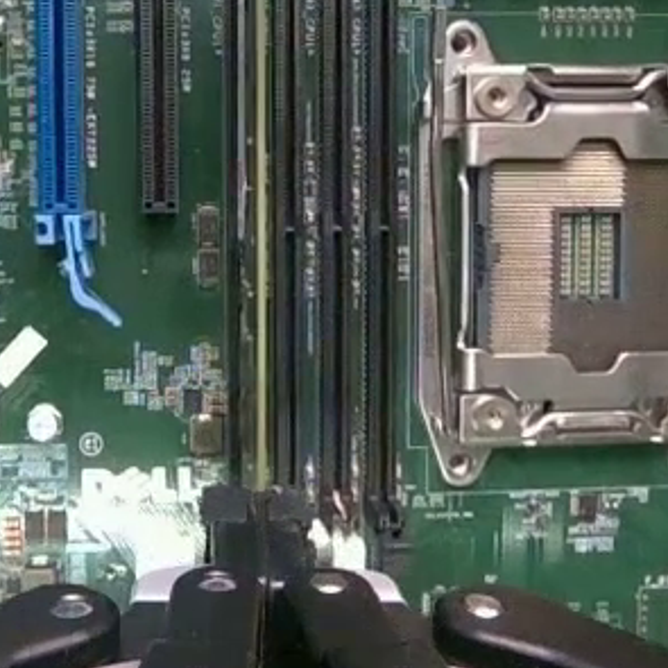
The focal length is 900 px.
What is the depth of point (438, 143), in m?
0.195
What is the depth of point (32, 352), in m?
0.195
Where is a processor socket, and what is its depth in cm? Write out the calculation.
Position in the image: (585, 191)
Edge pixels: (579, 66), (586, 442)
Size in the image = sqrt((586 - 579)**2 + (442 - 66)**2) = 376 px
Real size ~ 8.3 cm
Depth = focal length * real size / size in the image = 900 * 8.3 / 376 = 19.9 cm
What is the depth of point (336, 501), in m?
0.195
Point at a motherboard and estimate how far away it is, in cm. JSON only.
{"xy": [103, 105], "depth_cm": 19.3}
